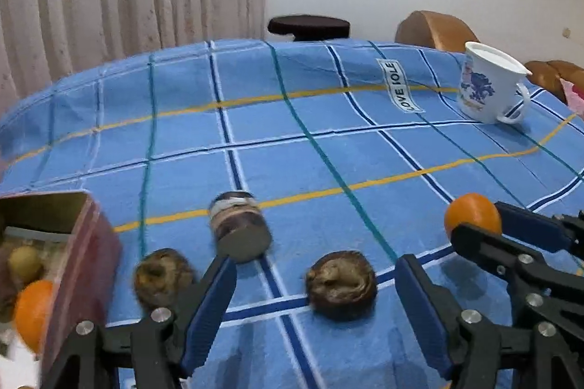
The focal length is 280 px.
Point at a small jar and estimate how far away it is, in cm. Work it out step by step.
Location: (241, 231)
Edges: (231, 191), (247, 262)
Span in the image = √((247 − 231)² + (262 − 191)²) = 73 px
True span ≈ 4.3 cm
Distance from the camera = focal length × true span / span in the image = 280 × 4.3 / 73 = 16.5 cm
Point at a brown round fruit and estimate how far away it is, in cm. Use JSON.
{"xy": [341, 284], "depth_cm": 13.4}
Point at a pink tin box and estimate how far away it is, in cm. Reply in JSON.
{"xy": [80, 235], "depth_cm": 11.4}
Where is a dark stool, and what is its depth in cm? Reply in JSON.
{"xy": [308, 26], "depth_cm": 175.5}
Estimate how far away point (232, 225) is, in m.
0.15
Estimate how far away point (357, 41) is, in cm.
37.4
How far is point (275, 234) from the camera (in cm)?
18.3
